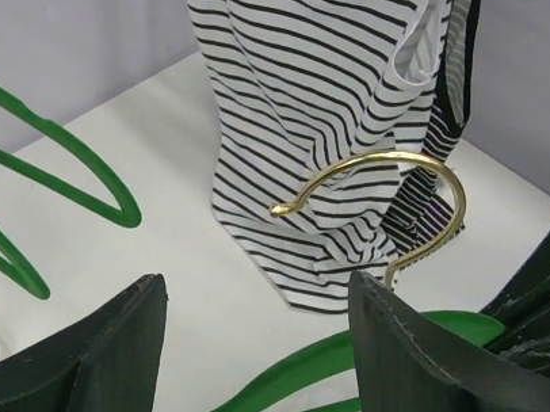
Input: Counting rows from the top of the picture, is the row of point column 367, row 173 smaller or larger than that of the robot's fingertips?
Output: Smaller.
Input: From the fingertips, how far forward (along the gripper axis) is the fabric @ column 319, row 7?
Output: Approximately 0.407 m.
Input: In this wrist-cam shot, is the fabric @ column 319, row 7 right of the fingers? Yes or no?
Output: yes
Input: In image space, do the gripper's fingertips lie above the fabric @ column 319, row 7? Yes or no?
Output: No.
